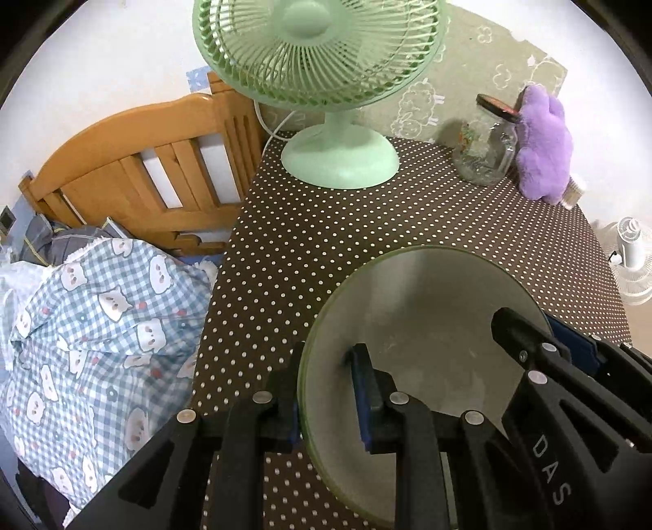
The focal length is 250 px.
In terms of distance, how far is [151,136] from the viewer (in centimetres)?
32.6

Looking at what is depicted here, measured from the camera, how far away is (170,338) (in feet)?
1.372

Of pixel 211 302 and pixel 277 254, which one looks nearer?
pixel 211 302

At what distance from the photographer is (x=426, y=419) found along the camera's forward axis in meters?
0.063

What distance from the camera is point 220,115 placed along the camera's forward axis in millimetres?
315

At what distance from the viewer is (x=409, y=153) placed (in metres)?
0.355

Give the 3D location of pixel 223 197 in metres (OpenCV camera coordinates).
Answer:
(-0.242, -0.199, 0.513)

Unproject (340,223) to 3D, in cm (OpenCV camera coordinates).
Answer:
(1.2, -6.6, 26.9)

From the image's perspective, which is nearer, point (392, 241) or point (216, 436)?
point (216, 436)

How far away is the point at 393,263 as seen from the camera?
0.111 metres

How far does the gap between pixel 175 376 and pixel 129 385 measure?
0.101m

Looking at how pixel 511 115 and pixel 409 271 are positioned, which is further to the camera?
pixel 511 115

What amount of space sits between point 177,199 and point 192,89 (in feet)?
0.950

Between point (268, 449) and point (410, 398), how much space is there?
49 millimetres

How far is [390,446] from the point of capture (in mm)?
63

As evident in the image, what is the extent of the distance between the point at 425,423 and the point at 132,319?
1.904 feet

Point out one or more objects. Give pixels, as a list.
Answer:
- glass jar (487, 153)

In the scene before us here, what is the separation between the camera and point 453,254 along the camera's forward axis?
0.110m
